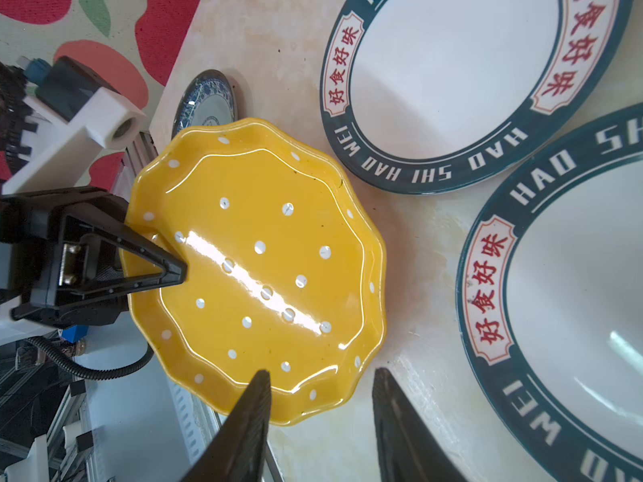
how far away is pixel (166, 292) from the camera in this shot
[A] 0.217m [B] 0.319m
A

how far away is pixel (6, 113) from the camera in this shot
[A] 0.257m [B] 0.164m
B

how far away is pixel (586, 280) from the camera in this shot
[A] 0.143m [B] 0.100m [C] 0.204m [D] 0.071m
A

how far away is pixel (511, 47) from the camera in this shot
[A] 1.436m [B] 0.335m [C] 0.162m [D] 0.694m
C

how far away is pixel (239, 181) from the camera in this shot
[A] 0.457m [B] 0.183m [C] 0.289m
B

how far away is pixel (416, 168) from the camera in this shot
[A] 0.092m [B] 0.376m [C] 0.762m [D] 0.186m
D

